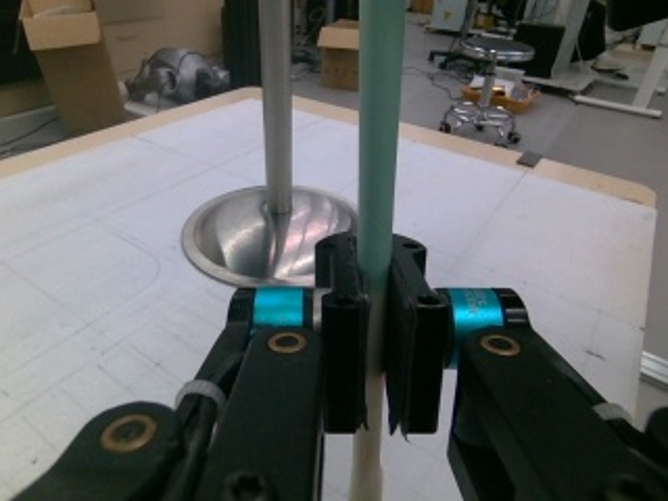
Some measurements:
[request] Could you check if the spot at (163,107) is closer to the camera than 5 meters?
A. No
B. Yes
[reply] B
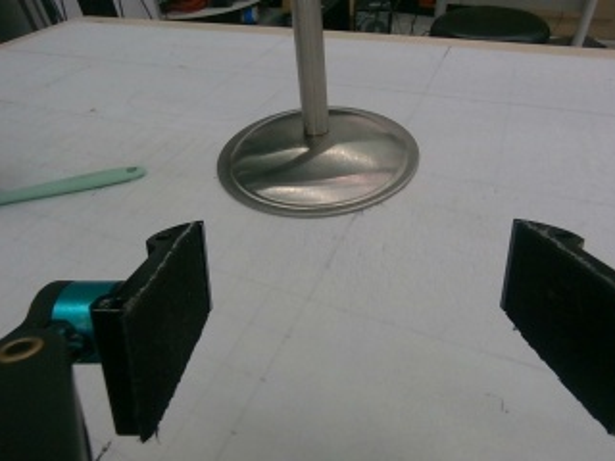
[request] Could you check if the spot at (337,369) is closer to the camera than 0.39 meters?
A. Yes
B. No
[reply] A
